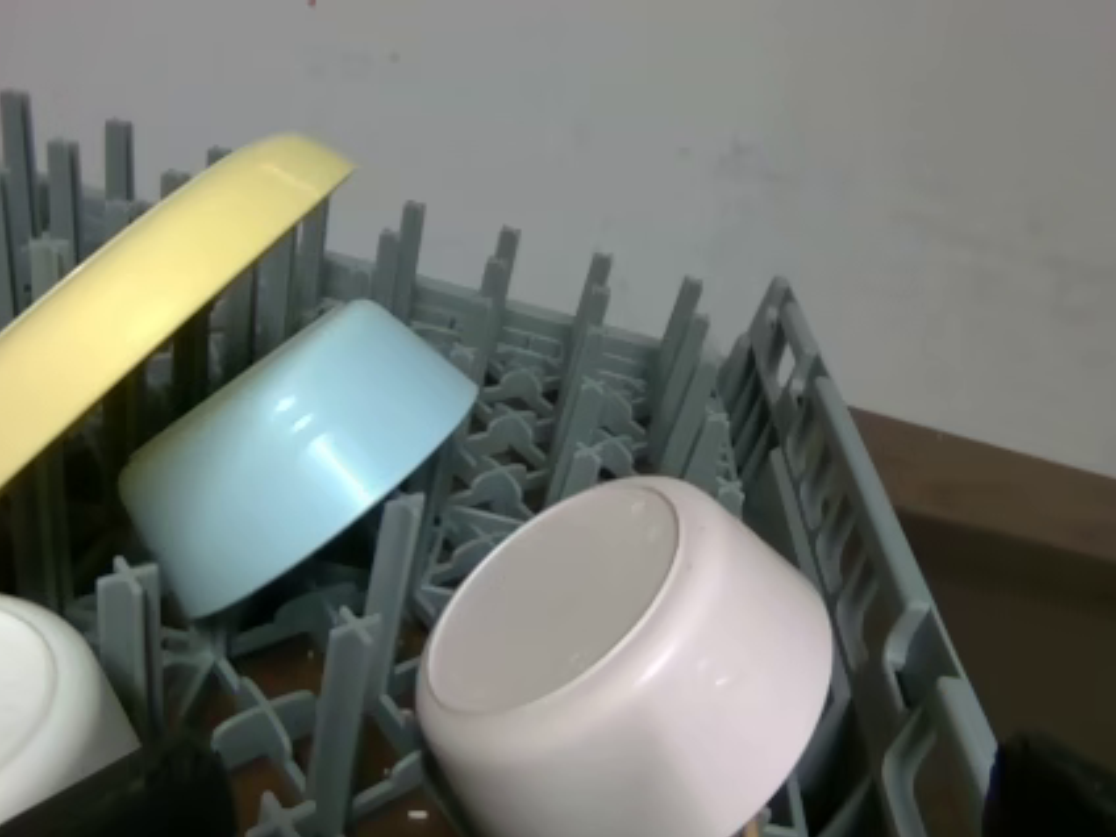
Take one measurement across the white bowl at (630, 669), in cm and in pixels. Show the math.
True span ≈ 10.4 cm
Edge pixels: (434, 627), (806, 744)
Apparent span = √((806 - 434)² + (744 - 627)²) = 390 px
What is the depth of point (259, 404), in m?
0.230
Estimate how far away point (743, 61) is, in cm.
52.2
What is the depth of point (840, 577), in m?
0.311
